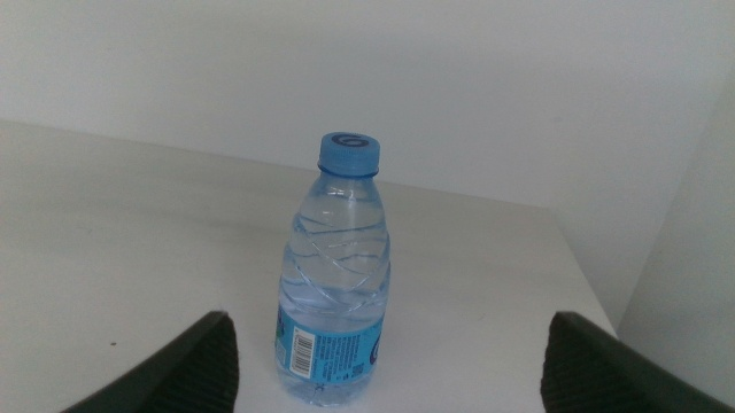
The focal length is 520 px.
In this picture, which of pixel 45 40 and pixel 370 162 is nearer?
pixel 370 162

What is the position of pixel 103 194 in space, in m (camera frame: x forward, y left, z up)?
(0.522, 0.263, 0.011)

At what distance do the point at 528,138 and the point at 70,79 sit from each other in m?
0.564

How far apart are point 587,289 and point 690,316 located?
0.178 m

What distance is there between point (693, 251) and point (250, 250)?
1.612 ft

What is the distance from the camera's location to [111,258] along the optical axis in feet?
1.399

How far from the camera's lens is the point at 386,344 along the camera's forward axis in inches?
14.87

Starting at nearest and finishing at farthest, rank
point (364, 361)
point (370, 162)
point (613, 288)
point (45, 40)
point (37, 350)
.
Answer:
1. point (370, 162)
2. point (364, 361)
3. point (37, 350)
4. point (45, 40)
5. point (613, 288)

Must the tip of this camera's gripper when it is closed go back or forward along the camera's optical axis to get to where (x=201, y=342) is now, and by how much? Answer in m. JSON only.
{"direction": "back", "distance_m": 0.022}

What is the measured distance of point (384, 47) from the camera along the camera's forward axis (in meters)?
0.595

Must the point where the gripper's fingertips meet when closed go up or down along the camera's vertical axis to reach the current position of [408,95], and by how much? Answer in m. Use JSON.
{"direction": "up", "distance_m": 0.162}

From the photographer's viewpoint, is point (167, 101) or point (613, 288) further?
point (613, 288)

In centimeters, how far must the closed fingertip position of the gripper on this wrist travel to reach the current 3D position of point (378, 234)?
17.3

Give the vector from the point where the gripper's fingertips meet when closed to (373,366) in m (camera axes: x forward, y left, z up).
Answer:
(0.198, 0.003, -0.066)

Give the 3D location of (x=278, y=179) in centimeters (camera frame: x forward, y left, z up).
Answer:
(62.0, 10.6, 3.1)

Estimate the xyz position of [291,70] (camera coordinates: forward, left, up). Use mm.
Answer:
(615, 90, 160)

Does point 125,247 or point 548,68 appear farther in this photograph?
point 548,68

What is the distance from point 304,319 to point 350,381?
2.00 inches

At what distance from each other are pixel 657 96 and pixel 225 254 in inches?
19.78

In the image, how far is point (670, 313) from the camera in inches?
24.26

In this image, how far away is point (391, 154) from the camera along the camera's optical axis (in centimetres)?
64.8

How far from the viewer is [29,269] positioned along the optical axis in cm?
39.8

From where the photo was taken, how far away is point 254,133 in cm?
65.2

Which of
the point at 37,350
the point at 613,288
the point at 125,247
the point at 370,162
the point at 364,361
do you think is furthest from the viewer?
the point at 613,288

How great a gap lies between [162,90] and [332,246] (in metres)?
0.461

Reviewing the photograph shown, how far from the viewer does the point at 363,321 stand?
0.288 metres

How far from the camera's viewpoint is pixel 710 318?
0.549m
